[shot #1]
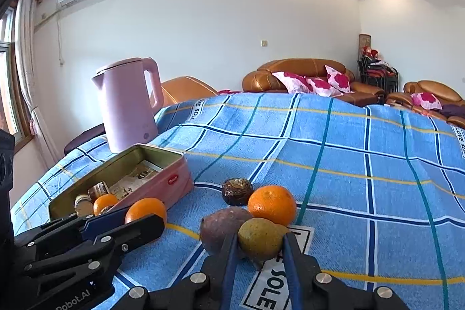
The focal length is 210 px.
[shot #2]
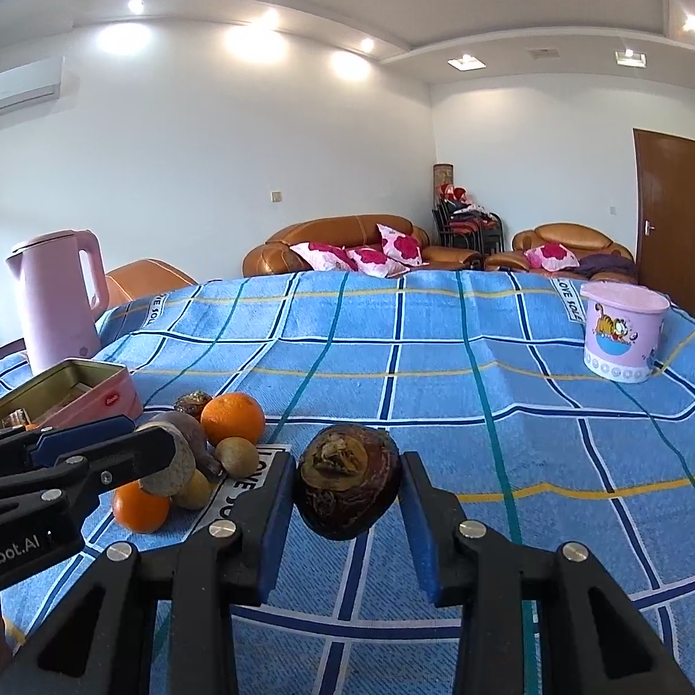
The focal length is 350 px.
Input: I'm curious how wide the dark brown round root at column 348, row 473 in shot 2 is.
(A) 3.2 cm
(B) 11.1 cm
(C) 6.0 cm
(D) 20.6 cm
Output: A
